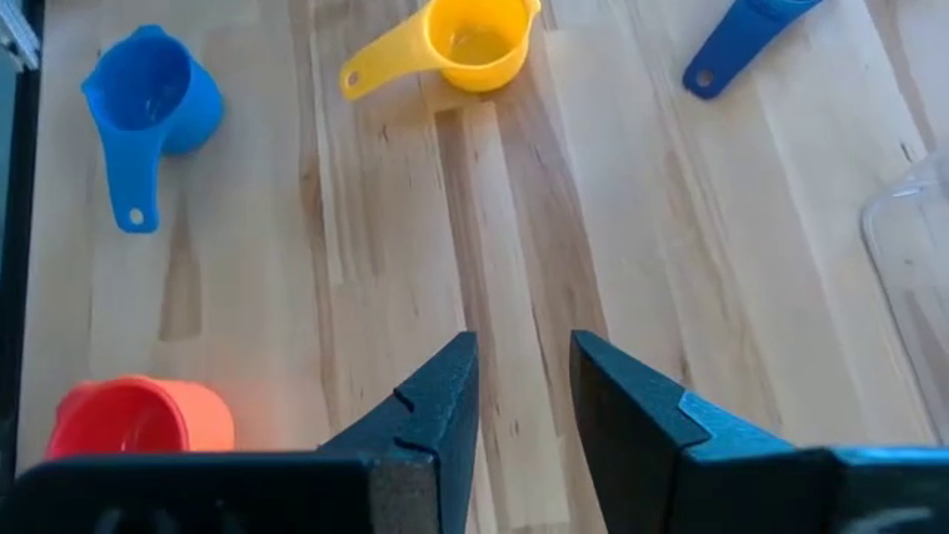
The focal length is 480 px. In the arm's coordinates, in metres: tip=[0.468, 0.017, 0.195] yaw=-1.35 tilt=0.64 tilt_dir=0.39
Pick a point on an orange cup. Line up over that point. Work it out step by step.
Orange cup: at (129, 414)
Going straight down, the gripper lands at: (540, 382)
Offset right in the picture ≈ -0.248 m
Offset up in the picture ≈ -0.020 m
Picture right, in the arm's axes = (cos(yaw), sin(yaw)) = (cos(-1.35), sin(-1.35)) = (0.219, -0.976)
Picture up, in the arm's axes = (-sin(yaw), cos(yaw)) = (0.976, 0.219)
Move = offset right · picture right + offset up · picture up = -0.248 · (0.219, -0.976) + (-0.020) · (0.976, 0.219) = (-0.074, 0.238) m
Target = tip + move = (0.468, 0.017) + (-0.074, 0.238) = (0.394, 0.255) m
Length of the move = √((-0.074)² + 0.238²) = 0.249 m
Lined up before the move (within 0.02 m)? 0.249 ≥ 0.02, so no
